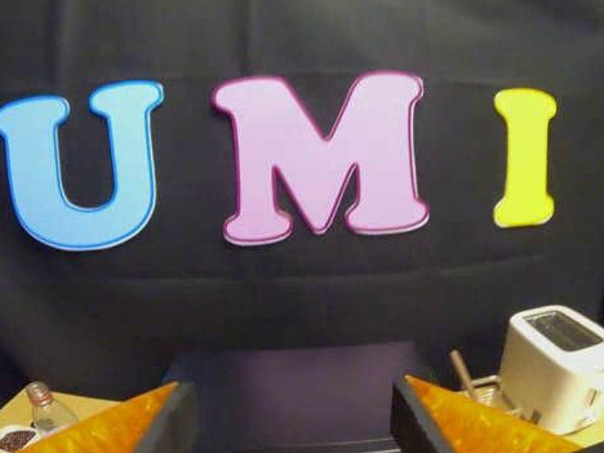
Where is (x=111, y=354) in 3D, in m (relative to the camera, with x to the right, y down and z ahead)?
(-0.358, 0.281, 0.711)

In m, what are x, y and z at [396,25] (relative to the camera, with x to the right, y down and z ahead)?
(0.176, -0.421, 0.681)

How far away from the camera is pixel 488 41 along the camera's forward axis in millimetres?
701

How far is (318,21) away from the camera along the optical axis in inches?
26.26

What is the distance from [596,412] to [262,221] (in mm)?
649

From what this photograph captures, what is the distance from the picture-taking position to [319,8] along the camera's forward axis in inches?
26.14

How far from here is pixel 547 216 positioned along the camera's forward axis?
0.76 m

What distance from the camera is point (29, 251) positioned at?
0.67m

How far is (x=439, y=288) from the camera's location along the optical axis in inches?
29.55

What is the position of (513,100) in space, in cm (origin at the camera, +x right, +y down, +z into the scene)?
(41.4, -27.8, 71.9)

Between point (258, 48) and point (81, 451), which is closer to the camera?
point (81, 451)

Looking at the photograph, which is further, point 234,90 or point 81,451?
point 234,90

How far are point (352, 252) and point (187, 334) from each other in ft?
1.11

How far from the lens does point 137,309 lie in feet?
2.31

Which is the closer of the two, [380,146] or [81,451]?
[81,451]

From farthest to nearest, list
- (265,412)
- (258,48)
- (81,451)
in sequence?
1. (258,48)
2. (265,412)
3. (81,451)

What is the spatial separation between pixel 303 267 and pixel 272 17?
508 mm

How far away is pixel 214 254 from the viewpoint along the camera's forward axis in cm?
70.3

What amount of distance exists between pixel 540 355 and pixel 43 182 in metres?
0.86

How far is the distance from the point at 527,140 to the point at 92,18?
0.87 m

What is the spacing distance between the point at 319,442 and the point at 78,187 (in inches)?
23.51

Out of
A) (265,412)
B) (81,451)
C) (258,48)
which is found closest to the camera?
(81,451)

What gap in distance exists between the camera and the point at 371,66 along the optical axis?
686 mm
